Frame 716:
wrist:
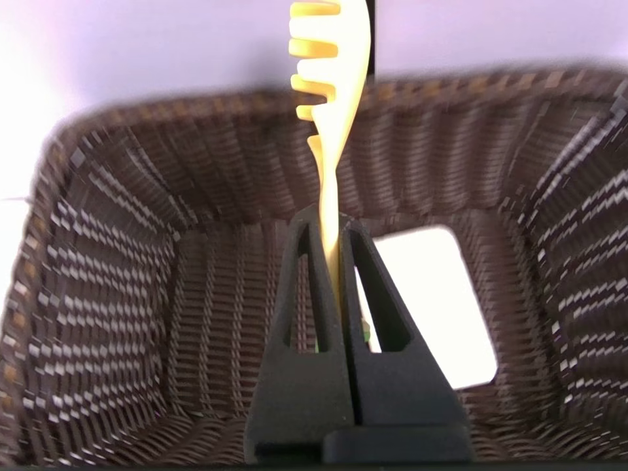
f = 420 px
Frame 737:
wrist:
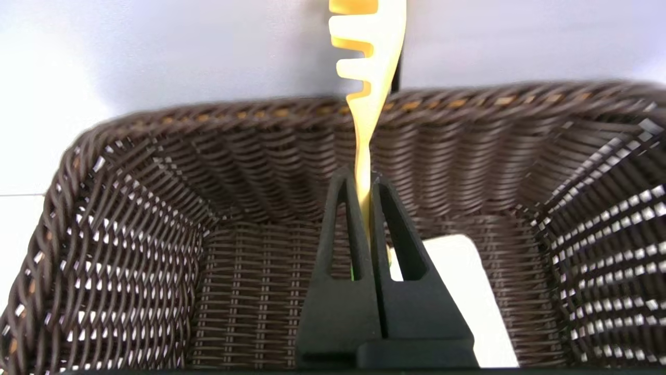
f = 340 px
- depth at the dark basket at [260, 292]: 0.228m.
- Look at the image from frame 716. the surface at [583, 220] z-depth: 0.222m.
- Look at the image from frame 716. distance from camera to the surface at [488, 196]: 0.268m.
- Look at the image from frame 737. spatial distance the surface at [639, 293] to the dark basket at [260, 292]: 0.206m.
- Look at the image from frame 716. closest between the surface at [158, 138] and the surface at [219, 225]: The surface at [158, 138].
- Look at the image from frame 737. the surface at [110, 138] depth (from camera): 0.175m.
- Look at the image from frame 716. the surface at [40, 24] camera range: 0.178m.
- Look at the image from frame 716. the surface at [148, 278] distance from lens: 0.267m.
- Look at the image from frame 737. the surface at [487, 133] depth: 0.167m.
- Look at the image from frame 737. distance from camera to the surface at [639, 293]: 0.154m.
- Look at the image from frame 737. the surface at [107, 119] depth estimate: 0.192m.
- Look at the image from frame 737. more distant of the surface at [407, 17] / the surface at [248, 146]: The surface at [248, 146].
